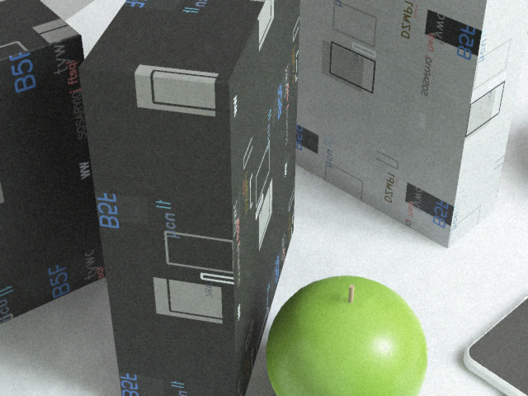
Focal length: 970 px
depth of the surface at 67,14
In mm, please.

2348 mm

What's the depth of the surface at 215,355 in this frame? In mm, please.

481 mm

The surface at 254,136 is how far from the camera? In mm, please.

451 mm

